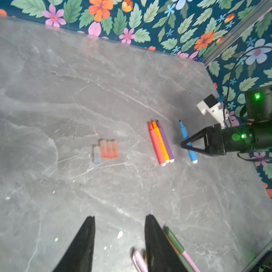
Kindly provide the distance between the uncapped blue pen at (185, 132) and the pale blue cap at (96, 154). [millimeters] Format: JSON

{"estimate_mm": 288}

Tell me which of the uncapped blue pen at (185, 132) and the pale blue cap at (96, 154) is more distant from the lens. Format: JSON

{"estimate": "uncapped blue pen"}

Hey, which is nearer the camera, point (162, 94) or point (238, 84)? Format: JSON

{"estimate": "point (162, 94)"}

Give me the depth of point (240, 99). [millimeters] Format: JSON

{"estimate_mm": 746}

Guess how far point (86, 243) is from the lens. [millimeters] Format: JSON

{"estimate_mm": 69}

